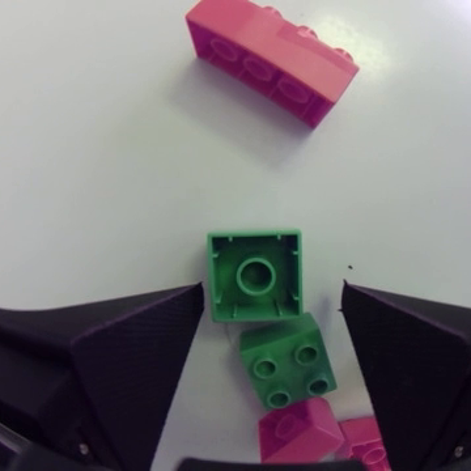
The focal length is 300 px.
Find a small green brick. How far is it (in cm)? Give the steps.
Location: (253, 257)
Opposite edges: (254, 231), (256, 320)
Apparent size = √((256 − 254)² + (320 − 231)²) = 89 px
Physical size ≈ 3.1 cm
Depth = focal length × physical size ÷ apparent size = 300 × 3.1 ÷ 89 = 10.4 cm
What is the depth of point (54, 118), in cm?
11.4
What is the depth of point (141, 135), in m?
0.117
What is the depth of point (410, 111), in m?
0.125
